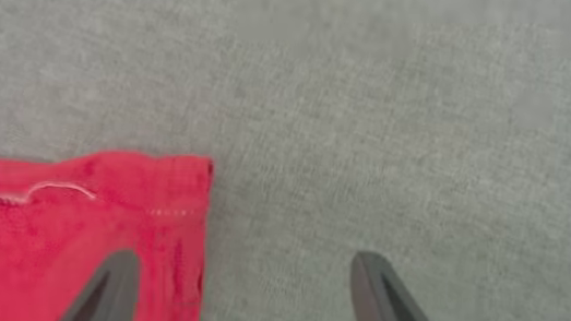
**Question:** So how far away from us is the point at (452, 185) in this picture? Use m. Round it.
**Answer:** The point at (452, 185) sits about 0.19 m away.

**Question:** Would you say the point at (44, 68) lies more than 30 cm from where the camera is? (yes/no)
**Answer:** no

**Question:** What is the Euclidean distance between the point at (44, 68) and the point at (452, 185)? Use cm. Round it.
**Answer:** Best guess: 15 cm.

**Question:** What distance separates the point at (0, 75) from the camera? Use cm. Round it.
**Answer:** Estimated at 18 cm.

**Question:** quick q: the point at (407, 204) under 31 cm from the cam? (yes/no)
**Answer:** yes

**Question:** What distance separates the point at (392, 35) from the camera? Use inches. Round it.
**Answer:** About 8 in from the camera.

